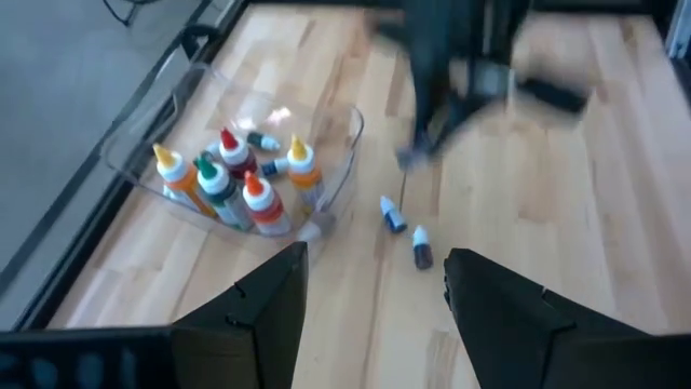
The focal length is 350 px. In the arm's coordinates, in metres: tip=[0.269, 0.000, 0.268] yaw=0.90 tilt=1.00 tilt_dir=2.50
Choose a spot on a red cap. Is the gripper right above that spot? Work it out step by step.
Red cap: pixel (229, 141)
Going straight down, the gripper lands: below the image
Offset right in the image ≈ -0.145 m
Offset up in the image ≈ 0.221 m
Image right, in the arm's axes = (cos(yaw), sin(yaw)) = (cos(0.90), sin(0.90)) = (0.622, 0.783)
Image up, in the arm's axes = (-sin(yaw), cos(yaw)) = (-0.783, 0.622)
Move = offset right · image right + offset up · image up = -0.145 · (0.622, 0.783) + 0.221 · (-0.783, 0.622) = (-0.263, 0.024) m
Target = tip + move = (0.269, 0.000) + (-0.263, 0.024) = (0.006, 0.024) m
Length of the move = √((-0.263)² + 0.024²) = 0.264 m
Lined up (within 0.02 m)? 0.264 ≥ 0.02, so no
